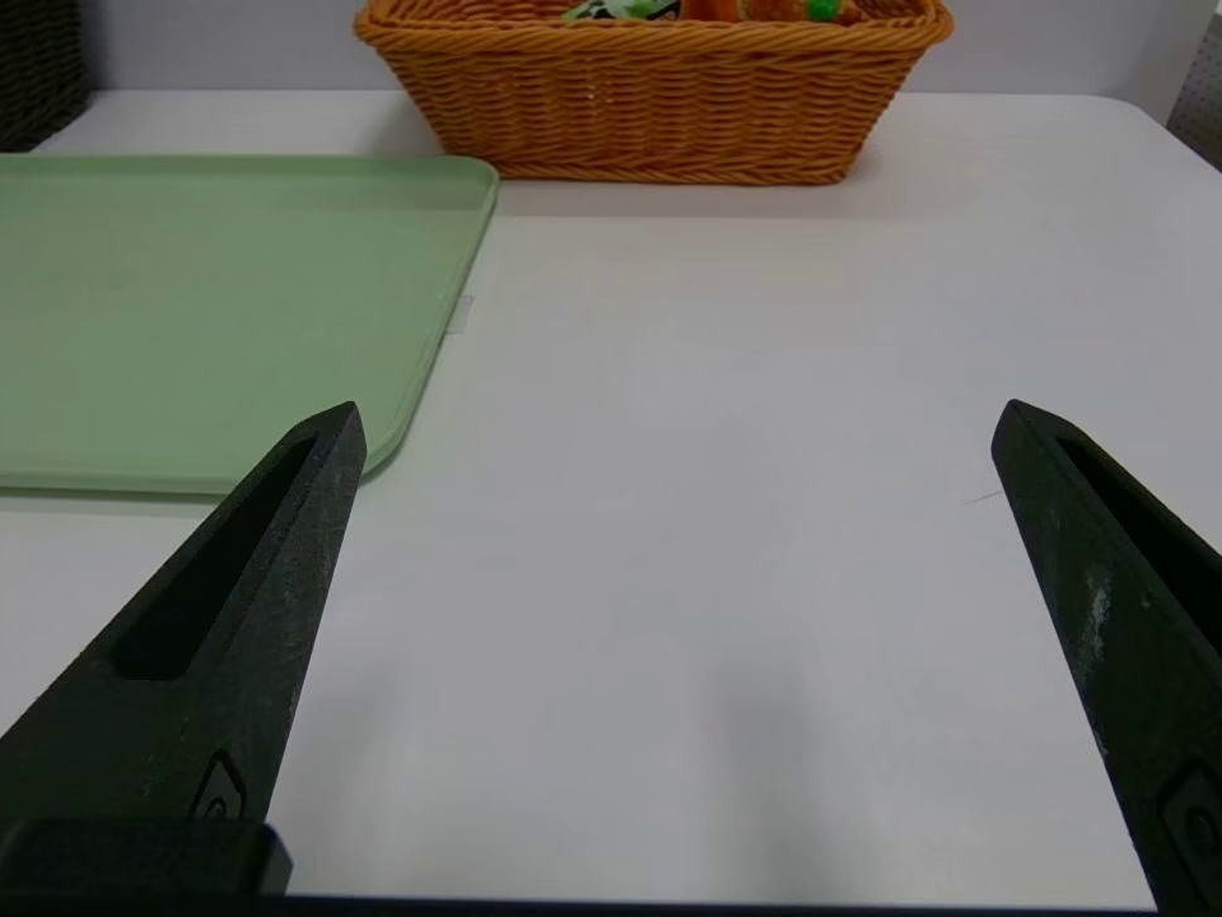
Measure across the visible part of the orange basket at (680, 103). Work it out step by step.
Physical size ≈ 24.4 cm
Edge pixels: (407, 92), (895, 92)
Apparent size = 895 - 407 = 488 px
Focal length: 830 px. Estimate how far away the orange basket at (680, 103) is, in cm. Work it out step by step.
Distance = focal length × physical size / apparent size = 830 × 24.4 / 488 = 41.5 cm
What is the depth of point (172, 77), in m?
0.596
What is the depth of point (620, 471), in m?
0.276
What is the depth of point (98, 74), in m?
0.598
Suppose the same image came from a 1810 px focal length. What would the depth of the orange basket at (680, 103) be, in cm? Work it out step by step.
Distance = focal length × physical size / apparent size = 1810 × 24.4 / 488 = 90.5 cm
